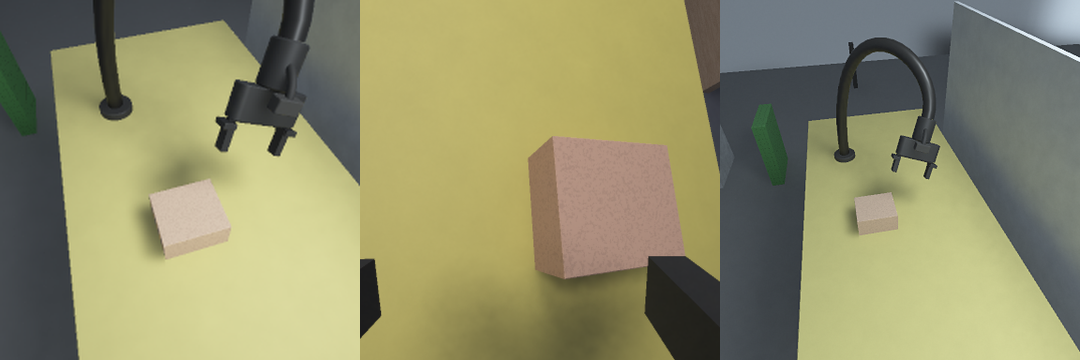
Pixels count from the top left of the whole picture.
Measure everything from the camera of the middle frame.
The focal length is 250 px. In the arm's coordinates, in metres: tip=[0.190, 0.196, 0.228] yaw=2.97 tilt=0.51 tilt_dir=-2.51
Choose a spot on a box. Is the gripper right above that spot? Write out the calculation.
Box: pixel (601, 206)
Spot straight below the gripper: (470, 258)
Offset right in the picture ≈ 0.099 m
Offset up in the picture ≈ 0.045 m
Picture right, in the arm's axes = (cos(yaw), sin(yaw)) = (cos(2.97), sin(2.97)) = (-0.985, 0.171)
Picture up, in the arm's axes = (-sin(yaw), cos(yaw)) = (-0.171, -0.985)
Move = offset right * picture right + offset up * picture up = 0.099 * (-0.985, 0.171) + 0.045 * (-0.171, -0.985) = (-0.105, -0.027) m
Target = tip + move = (0.190, 0.196) + (-0.105, -0.027) = (0.085, 0.169) m
Length of the move = sqrt((-0.105)^2 + (-0.027)^2) = 0.108 m
Lined up (within 0.02 m)? 0.108 >= 0.02, so no
